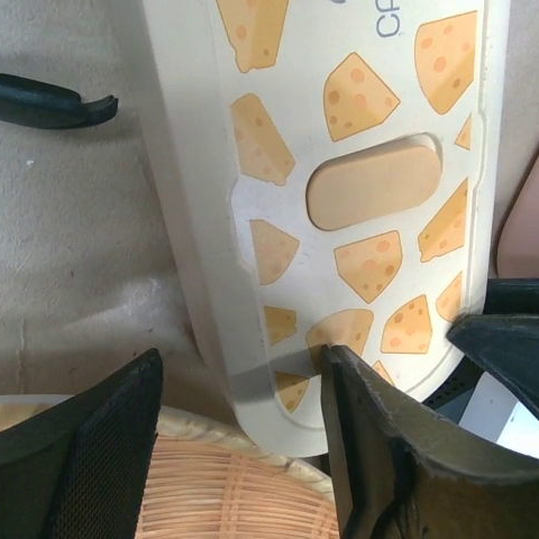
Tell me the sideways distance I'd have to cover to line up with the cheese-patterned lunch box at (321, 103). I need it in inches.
Should be 0.8 inches right.

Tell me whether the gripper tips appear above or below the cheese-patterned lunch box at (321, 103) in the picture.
The gripper tips appear below the cheese-patterned lunch box at (321, 103) in the picture.

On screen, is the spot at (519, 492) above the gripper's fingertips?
No.

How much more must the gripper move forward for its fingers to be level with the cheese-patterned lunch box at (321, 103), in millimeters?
About 30 millimeters along the axis.

